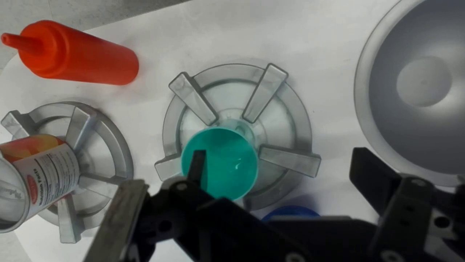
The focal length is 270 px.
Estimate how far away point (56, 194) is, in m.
0.223
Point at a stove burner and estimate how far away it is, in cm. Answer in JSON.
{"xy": [287, 160], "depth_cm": 21.9}
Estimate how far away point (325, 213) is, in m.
0.245
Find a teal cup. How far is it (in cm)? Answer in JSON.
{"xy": [232, 160], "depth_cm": 21.4}
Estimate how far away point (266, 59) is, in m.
0.229
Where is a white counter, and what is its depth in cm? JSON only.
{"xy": [332, 109], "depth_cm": 22.9}
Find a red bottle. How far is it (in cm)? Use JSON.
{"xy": [87, 56], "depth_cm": 17.8}
